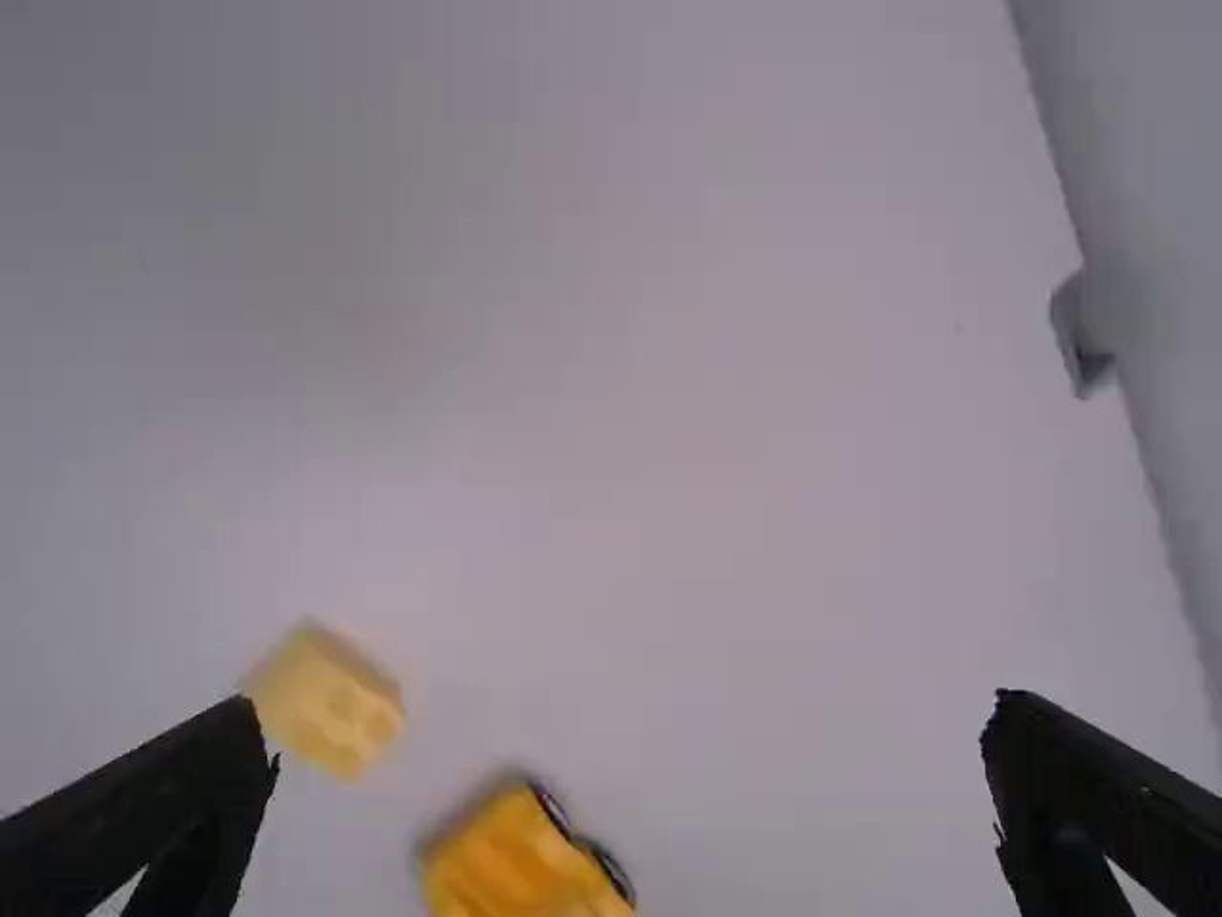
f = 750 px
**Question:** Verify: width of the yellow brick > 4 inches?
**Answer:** no

